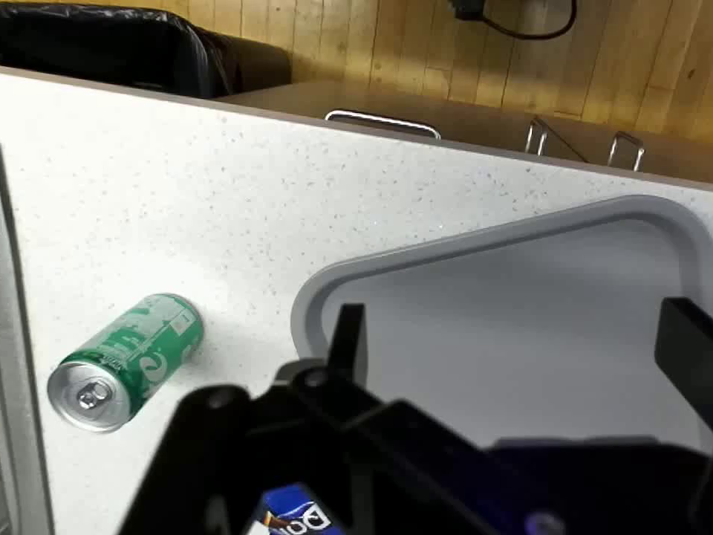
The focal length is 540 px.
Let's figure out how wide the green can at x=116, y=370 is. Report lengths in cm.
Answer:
5.5 cm
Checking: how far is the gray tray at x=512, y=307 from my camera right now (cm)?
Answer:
40.3 cm
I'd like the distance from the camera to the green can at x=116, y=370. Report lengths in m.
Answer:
0.337 m
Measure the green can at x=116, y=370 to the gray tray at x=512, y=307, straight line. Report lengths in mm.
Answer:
269 mm
